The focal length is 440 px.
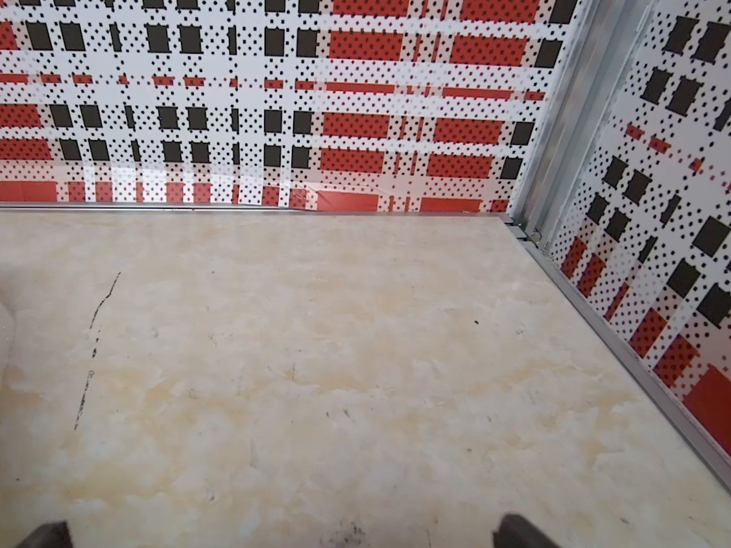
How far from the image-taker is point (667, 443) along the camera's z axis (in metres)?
0.28

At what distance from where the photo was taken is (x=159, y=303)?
0.31m

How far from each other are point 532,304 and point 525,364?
0.229 ft

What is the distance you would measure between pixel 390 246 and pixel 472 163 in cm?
15.2

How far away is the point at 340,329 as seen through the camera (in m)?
0.32

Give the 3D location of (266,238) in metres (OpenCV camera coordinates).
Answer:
(-0.095, -0.031, 0.403)

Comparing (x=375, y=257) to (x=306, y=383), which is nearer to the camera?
(x=306, y=383)

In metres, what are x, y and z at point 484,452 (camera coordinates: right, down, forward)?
(0.063, 0.093, 0.254)

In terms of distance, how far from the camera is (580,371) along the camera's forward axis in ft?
1.05

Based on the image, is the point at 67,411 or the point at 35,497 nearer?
the point at 35,497

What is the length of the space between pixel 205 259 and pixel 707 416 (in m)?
0.39

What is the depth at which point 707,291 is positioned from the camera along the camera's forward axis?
370mm

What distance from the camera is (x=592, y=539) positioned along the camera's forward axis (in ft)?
0.74

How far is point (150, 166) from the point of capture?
45.8 centimetres

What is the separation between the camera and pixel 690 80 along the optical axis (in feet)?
1.30

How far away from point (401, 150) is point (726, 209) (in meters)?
0.26

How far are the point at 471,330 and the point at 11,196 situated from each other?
50.5cm

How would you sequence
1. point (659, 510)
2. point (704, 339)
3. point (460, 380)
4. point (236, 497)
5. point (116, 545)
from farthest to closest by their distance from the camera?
point (704, 339) → point (460, 380) → point (659, 510) → point (236, 497) → point (116, 545)

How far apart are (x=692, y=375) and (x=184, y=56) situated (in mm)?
494

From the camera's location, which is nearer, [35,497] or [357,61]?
[35,497]

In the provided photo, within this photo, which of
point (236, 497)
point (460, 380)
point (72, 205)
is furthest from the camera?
point (72, 205)

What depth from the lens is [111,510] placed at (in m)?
0.18

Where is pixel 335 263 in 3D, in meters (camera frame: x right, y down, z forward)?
(-0.030, -0.008, 0.386)
